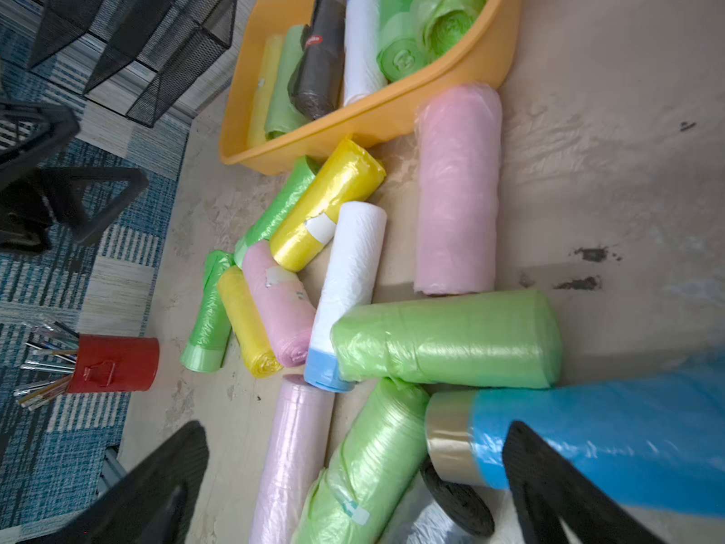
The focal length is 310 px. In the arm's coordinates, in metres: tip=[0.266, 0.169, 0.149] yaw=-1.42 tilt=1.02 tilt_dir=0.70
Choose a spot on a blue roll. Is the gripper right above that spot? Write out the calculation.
Blue roll: pixel (631, 424)
Spot straight below the gripper: (473, 422)
Offset right in the image ≈ 0.066 m
Offset up in the image ≈ 0.003 m
Image right, in the arm's axes = (cos(yaw), sin(yaw)) = (cos(-1.42), sin(-1.42)) = (0.150, -0.989)
Image up, in the arm's axes = (-sin(yaw), cos(yaw)) = (0.989, 0.150)
Move = offset right · image right + offset up · image up = 0.066 · (0.150, -0.989) + 0.003 · (0.989, 0.150) = (0.013, -0.065) m
Goal = tip + move = (0.266, 0.169) + (0.013, -0.065) = (0.279, 0.104) m
Length of the move = √(0.013² + (-0.065)²) = 0.066 m
Lined up (within 0.02 m)? 0.066 ≥ 0.02, so no
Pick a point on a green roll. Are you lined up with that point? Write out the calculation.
Green roll: pixel (367, 461)
Spot straight below the gripper: (473, 422)
Offset right in the image ≈ -0.069 m
Offset up in the image ≈ -0.025 m
Image right, in the arm's axes = (cos(yaw), sin(yaw)) = (cos(-1.42), sin(-1.42)) = (0.150, -0.989)
Image up, in the arm's axes = (-sin(yaw), cos(yaw)) = (0.989, 0.150)
Move = offset right · image right + offset up · image up = -0.069 · (0.150, -0.989) + (-0.025) · (0.989, 0.150) = (-0.035, 0.064) m
Goal = tip + move = (0.266, 0.169) + (-0.035, 0.064) = (0.231, 0.233) m
Length of the move = √((-0.035)² + 0.064²) = 0.073 m
Lined up (within 0.02 m)? 0.073 ≥ 0.02, so no
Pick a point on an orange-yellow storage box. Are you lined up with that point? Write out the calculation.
Orange-yellow storage box: pixel (376, 123)
Spot straight below the gripper: (473, 422)
Offset right in the image ≈ -0.049 m
Offset up in the image ≈ 0.211 m
Image right, in the arm's axes = (cos(yaw), sin(yaw)) = (cos(-1.42), sin(-1.42)) = (0.150, -0.989)
Image up, in the arm's axes = (-sin(yaw), cos(yaw)) = (0.989, 0.150)
Move = offset right · image right + offset up · image up = -0.049 · (0.150, -0.989) + 0.211 · (0.989, 0.150) = (0.201, 0.080) m
Goal = tip + move = (0.266, 0.169) + (0.201, 0.080) = (0.467, 0.249) m
Length of the move = √(0.201² + 0.080²) = 0.216 m
Lined up (within 0.02 m)? 0.216 ≥ 0.02, so no
